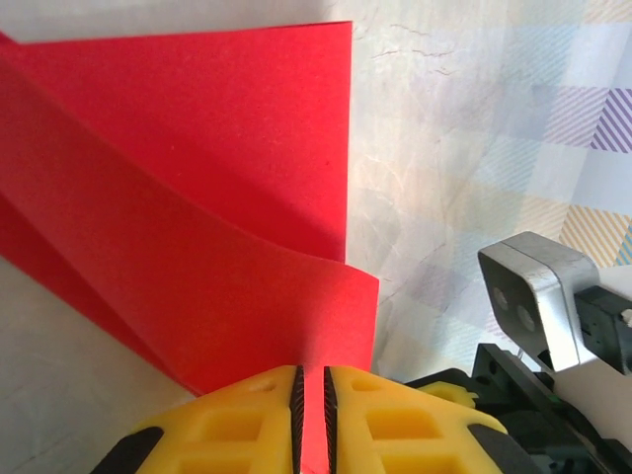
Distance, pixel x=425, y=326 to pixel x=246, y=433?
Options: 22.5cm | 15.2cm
15.2cm
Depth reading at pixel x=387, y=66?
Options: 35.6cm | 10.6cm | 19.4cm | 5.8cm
10.6cm
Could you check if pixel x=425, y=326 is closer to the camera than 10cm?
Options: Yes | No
No
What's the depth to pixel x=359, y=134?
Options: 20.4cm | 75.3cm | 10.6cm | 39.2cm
10.6cm
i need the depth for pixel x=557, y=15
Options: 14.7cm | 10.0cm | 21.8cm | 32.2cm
21.8cm
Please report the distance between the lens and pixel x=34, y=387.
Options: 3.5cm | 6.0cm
6.0cm
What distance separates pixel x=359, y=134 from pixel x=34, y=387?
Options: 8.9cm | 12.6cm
8.9cm
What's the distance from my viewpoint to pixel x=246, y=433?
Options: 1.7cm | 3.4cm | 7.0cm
7.0cm
